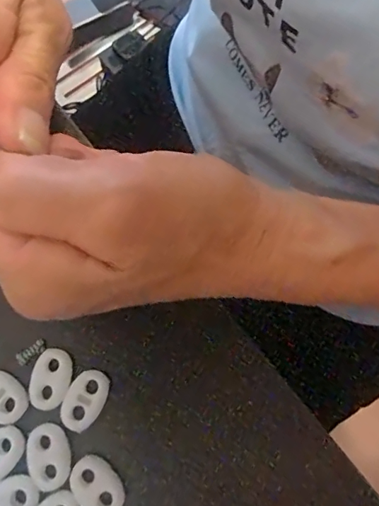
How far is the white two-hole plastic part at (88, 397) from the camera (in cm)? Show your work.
Endpoints: (100, 371), (70, 430)
Real size: about 2.6 cm
Size in the image = sqrt((100 - 70)^2 + (430 - 371)^2) = 66 px
Focal length: about 460 px
Depth = focal length * real size / size in the image = 460 * 2.6 / 66 = 18.1 cm
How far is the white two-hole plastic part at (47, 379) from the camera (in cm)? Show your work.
Endpoints: (60, 349), (40, 410)
Real size: about 2.6 cm
Size in the image = sqrt((60 - 40)^2 + (410 - 349)^2) = 64 px
Depth = focal length * real size / size in the image = 460 * 2.6 / 64 = 18.7 cm
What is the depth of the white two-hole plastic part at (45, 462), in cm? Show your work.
Endpoints: (43, 424), (54, 491)
Real size: about 2.6 cm
Size in the image = sqrt((54 - 43)^2 + (491 - 424)^2) = 68 px
Depth = focal length * real size / size in the image = 460 * 2.6 / 68 = 17.6 cm
